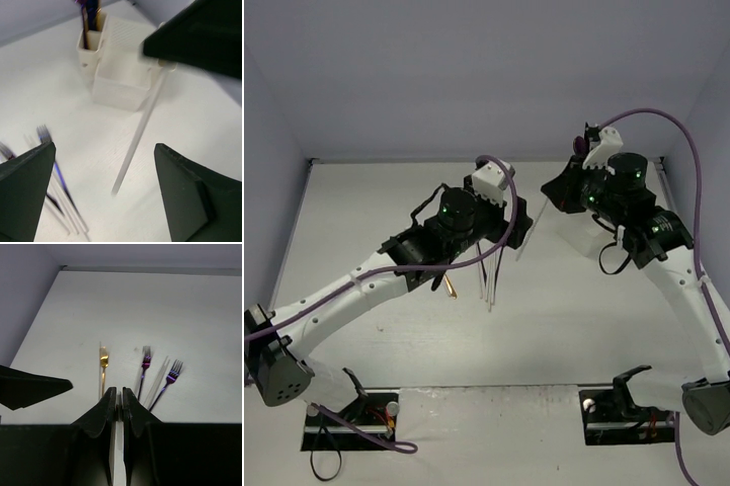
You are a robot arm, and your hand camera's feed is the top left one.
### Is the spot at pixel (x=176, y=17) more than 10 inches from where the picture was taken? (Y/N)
N

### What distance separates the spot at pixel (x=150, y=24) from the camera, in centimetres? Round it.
68 centimetres

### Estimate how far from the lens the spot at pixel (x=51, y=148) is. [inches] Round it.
6 inches

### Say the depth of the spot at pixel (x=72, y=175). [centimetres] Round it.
42 centimetres

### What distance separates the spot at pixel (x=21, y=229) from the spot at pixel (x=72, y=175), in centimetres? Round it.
34 centimetres

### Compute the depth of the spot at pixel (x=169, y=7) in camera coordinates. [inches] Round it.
26 inches

